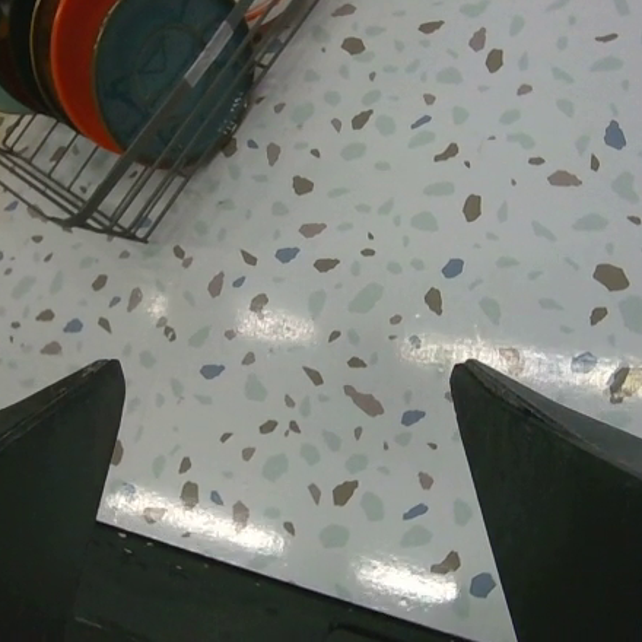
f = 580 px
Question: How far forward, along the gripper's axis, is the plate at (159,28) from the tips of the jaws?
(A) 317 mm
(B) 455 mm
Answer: (A) 317 mm

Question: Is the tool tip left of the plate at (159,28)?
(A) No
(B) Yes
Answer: (A) No

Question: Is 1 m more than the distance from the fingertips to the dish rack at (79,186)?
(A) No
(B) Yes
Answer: (B) Yes

